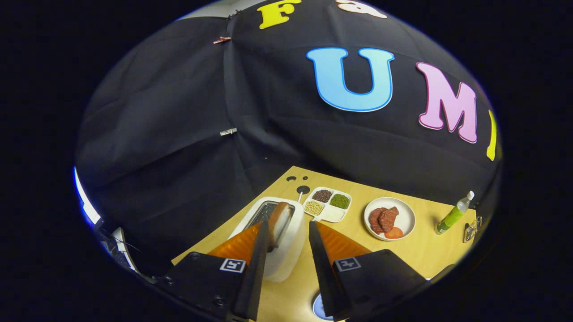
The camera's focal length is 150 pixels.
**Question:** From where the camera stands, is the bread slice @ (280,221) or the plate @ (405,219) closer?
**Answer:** The bread slice.

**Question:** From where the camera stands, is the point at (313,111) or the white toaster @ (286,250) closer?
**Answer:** The white toaster @ (286,250).

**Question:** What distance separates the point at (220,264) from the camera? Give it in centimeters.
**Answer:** Roughly 6.0 centimeters.

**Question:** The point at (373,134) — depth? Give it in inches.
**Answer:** Roughly 19.0 inches.

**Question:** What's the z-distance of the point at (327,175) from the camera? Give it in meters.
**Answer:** Roughly 0.671 meters.

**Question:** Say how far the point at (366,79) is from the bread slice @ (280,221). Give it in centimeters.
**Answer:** Roughly 55.0 centimeters.

